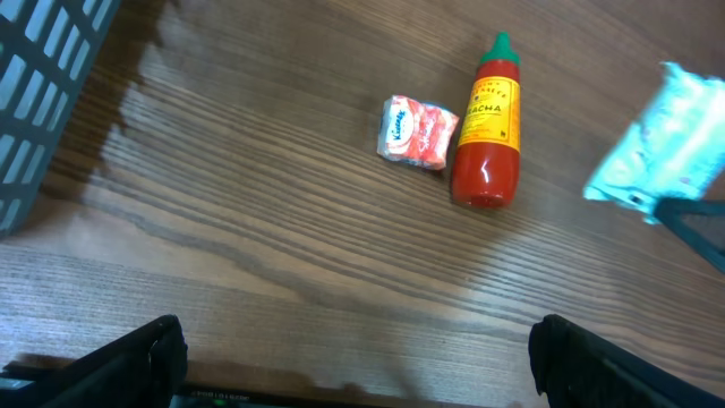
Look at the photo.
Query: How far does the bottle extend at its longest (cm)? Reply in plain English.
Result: I make the bottle about 15.7 cm.
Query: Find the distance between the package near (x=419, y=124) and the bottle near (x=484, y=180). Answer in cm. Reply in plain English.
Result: Roughly 7.8 cm in a straight line.
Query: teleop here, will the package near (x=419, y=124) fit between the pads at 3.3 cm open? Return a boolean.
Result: false
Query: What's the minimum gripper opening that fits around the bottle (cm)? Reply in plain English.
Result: 4.9 cm
